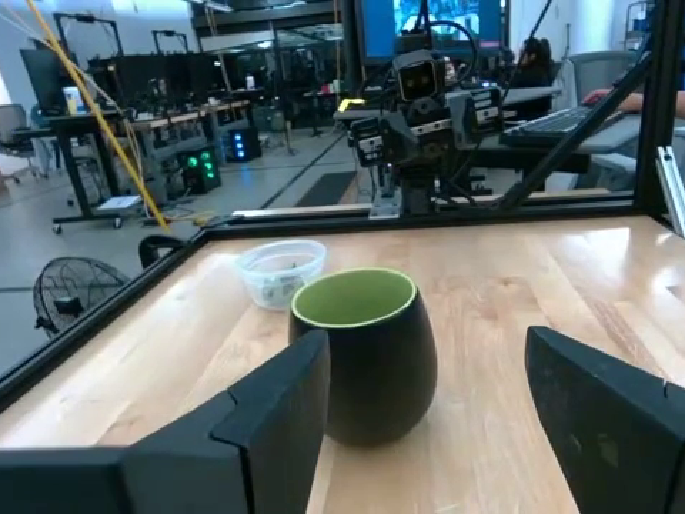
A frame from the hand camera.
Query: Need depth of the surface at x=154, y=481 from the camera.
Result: about 1.6 inches
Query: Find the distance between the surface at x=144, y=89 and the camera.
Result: about 155.6 inches
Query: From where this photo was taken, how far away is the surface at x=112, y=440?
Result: about 14.5 inches
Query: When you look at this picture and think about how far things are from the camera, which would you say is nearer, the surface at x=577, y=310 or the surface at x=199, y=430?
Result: the surface at x=199, y=430
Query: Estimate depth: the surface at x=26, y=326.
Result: about 88.8 inches
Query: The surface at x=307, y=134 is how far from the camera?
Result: about 213.5 inches
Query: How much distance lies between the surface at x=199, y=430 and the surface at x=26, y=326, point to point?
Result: about 104.0 inches
